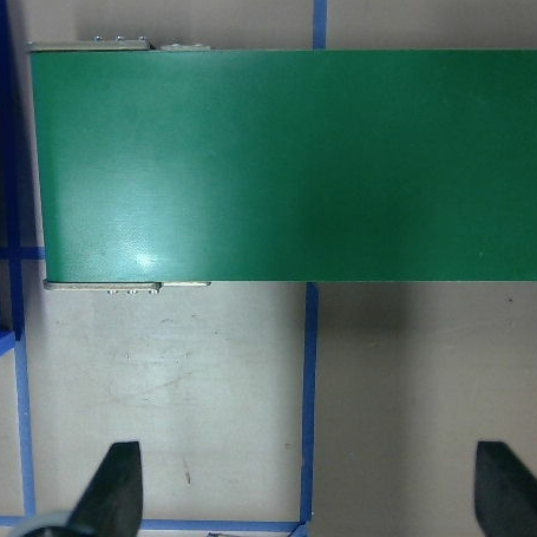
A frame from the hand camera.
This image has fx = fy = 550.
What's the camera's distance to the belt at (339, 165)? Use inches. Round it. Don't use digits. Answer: Fourteen inches.
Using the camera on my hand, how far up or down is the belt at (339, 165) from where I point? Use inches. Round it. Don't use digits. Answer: Four inches up.
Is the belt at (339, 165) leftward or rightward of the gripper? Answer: Right.
